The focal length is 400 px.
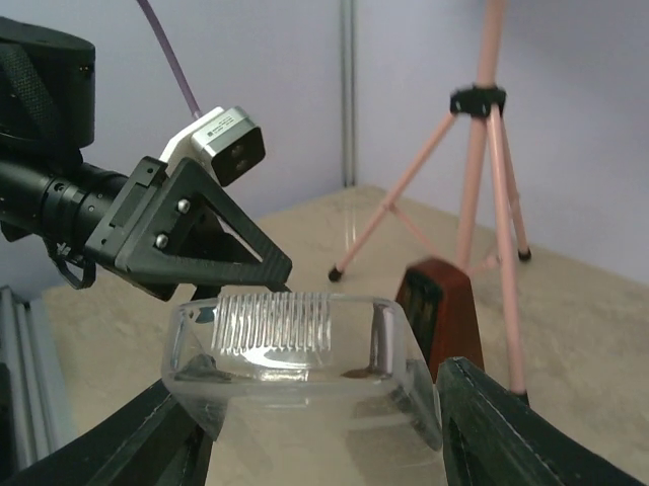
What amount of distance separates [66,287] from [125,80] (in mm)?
346

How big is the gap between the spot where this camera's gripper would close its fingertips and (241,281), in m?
0.11

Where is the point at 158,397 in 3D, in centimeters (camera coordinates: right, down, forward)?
(-2.9, 2.8, 7.0)

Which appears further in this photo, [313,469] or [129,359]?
[129,359]

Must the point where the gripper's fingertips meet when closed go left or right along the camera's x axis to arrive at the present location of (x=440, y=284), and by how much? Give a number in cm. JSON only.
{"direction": "right", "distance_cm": 7.5}

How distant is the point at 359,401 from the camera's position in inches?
2.88

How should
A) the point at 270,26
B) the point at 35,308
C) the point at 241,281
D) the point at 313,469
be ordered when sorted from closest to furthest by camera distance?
1. the point at 313,469
2. the point at 241,281
3. the point at 35,308
4. the point at 270,26

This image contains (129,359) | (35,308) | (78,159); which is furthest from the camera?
(35,308)

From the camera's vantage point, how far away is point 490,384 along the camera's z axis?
75 mm

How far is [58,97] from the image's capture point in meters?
0.22

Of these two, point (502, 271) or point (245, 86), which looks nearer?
point (502, 271)

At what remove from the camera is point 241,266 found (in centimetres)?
20.0

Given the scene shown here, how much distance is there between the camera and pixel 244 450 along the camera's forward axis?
92 mm

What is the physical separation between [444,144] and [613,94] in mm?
286

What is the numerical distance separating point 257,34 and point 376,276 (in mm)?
503

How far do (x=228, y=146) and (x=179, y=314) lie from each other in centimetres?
20.3

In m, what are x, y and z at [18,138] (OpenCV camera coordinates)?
(-0.181, -0.061, 0.232)

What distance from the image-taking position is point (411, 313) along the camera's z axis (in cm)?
28.0

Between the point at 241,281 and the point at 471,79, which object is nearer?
the point at 241,281

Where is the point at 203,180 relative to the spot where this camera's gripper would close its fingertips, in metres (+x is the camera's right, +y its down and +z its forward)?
(-0.064, -0.065, 0.113)

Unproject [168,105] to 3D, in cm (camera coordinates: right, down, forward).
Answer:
(-27.2, -23.6, 68.9)

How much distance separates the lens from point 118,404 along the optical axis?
42.4 cm

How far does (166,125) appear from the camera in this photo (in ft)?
2.29

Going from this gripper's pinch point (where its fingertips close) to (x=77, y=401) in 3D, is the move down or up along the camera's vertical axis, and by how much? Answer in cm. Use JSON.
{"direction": "down", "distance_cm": 14.3}

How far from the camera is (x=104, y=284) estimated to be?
632mm

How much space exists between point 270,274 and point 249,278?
0.01 m

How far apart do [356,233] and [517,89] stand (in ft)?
1.18
